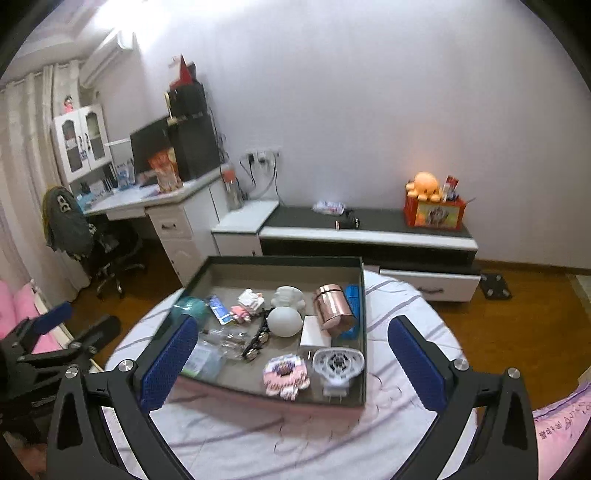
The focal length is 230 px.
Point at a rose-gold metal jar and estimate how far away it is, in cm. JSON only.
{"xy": [332, 308], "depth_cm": 26.7}
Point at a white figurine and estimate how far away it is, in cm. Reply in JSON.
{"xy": [287, 296], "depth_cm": 31.0}
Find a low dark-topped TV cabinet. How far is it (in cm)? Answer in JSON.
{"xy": [369, 229], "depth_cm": 112.1}
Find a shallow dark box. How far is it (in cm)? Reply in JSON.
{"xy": [364, 296], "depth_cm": 29.2}
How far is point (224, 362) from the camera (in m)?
0.27
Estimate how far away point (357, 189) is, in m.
1.30
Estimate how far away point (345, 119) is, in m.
1.08
